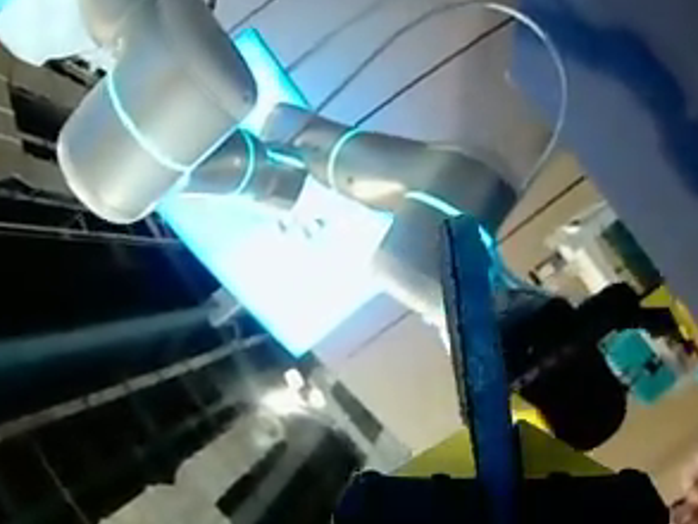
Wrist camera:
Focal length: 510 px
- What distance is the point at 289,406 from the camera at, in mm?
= 6596
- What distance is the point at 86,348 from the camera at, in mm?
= 4800
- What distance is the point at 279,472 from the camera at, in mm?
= 5863
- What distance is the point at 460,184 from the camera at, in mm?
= 486
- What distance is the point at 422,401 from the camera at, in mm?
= 2405
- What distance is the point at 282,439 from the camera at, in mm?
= 6246
